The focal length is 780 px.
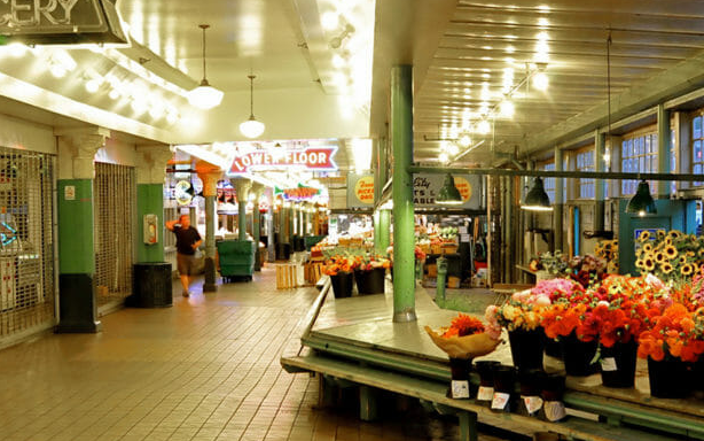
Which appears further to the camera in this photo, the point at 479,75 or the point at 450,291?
the point at 450,291

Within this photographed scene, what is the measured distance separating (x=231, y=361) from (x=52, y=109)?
399 centimetres

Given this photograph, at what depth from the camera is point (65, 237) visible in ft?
39.8

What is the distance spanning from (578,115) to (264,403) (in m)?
7.40

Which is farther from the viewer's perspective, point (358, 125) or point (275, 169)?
point (275, 169)

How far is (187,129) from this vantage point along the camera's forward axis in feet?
48.7

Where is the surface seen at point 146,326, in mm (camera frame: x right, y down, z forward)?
(-3260, 1695, 12797)

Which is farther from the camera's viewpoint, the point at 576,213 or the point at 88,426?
the point at 576,213

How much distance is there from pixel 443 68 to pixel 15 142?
603 cm

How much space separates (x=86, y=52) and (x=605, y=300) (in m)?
7.89

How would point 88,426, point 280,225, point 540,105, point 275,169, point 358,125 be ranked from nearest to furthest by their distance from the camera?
1. point 88,426
2. point 540,105
3. point 358,125
4. point 275,169
5. point 280,225

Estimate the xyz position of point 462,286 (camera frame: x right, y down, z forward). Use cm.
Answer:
(257, 152, 1792)

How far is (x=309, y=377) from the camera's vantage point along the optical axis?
331 inches

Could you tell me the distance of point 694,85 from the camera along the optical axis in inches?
329

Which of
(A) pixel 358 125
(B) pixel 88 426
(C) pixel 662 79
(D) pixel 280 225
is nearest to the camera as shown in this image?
(B) pixel 88 426

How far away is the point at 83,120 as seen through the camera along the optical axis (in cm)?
1141

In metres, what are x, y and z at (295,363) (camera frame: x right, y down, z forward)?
(-0.49, 1.26, 6.98)

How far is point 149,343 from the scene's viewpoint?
11008 mm

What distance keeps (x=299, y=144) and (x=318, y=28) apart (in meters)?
12.8

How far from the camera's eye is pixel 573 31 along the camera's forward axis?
6.94m

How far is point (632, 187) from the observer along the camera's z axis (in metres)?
11.3

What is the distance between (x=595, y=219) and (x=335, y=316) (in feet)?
20.4

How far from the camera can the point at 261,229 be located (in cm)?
3648
